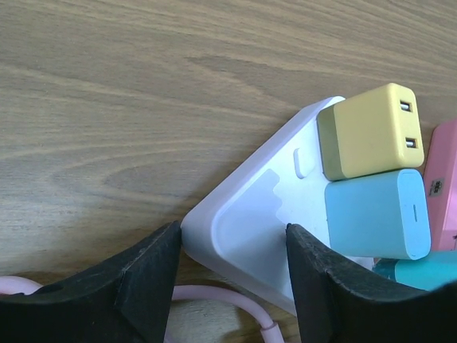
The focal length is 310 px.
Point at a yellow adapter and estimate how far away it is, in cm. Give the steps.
Pixel: (369, 131)
Edges: (362, 93), (376, 173)
Size in the image = sqrt((376 - 362)^2 + (173 - 93)^2) = 81 px
Actual size ≈ 4.0 cm
Distance from the camera = focal length * actual size / size in the image = 310 * 4.0 / 81 = 15.3 cm
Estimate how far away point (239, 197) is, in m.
0.139
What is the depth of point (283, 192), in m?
0.155
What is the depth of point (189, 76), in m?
0.186
